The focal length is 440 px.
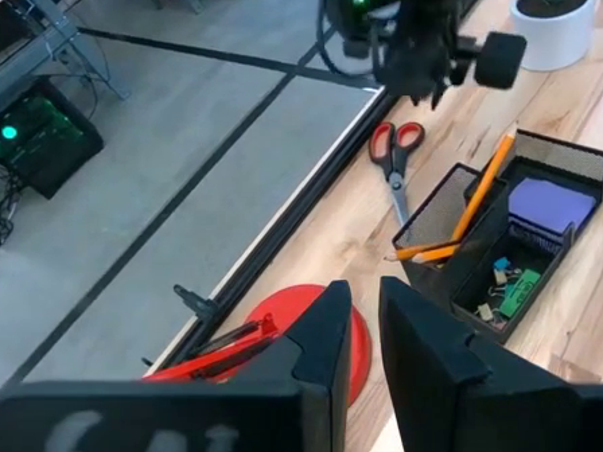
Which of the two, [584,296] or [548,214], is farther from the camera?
[548,214]

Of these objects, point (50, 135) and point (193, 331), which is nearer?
point (193, 331)

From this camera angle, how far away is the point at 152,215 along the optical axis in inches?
82.74

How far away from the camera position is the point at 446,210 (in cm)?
40.4

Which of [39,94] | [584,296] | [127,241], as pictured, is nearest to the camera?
[584,296]

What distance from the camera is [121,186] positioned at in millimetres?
2345

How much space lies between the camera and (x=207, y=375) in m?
0.342

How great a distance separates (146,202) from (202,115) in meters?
0.605

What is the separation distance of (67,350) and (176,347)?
157.7 centimetres

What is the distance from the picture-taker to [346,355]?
77 mm

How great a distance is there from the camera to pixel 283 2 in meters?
2.898

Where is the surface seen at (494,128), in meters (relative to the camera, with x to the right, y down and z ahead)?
(0.243, -0.123, 0.532)

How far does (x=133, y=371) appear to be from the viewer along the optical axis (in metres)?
1.622

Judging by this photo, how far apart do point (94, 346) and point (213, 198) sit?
0.770 m

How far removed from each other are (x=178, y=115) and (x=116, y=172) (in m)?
0.475

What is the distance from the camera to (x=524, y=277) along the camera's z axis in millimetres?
399

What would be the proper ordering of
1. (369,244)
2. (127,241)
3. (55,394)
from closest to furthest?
(55,394) < (369,244) < (127,241)

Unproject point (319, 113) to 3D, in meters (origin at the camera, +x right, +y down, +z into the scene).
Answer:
(0.089, -0.533, 2.061)

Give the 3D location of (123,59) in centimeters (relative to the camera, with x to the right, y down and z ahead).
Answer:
(-132.4, -124.1, 330.7)

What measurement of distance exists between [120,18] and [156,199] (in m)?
2.541

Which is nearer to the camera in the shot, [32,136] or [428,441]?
[428,441]

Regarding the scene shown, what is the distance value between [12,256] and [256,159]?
1.423 m

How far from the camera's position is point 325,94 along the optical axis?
213.1 centimetres
